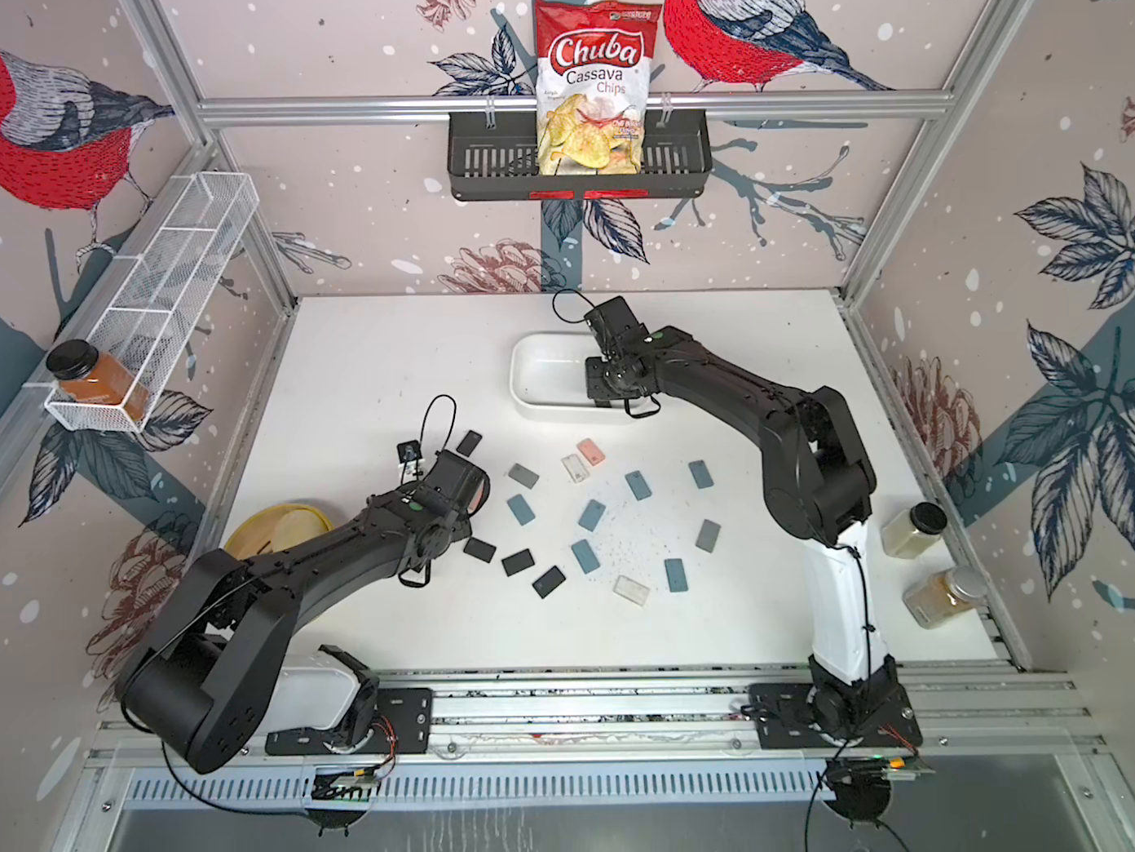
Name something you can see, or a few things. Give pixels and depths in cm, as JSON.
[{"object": "grey eraser", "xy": [523, 476], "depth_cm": 96.9}, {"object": "orange spice jar black lid", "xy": [86, 374], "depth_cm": 60.7}, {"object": "black eraser bottom", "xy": [545, 583], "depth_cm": 85.6}, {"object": "black eraser", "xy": [513, 565], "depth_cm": 87.3}]
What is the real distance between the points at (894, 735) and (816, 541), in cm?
37.7
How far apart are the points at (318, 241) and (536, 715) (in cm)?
91.4
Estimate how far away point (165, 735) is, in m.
0.414
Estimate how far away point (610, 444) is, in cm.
99.7
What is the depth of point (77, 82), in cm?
73.7
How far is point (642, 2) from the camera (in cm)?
86.1
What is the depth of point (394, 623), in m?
0.820
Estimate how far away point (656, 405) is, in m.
0.838
